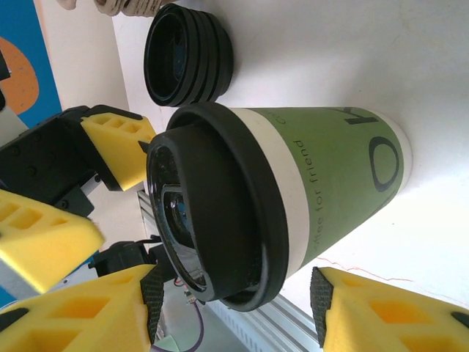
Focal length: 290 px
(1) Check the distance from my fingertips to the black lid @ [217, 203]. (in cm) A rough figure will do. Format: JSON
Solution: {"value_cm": 3}
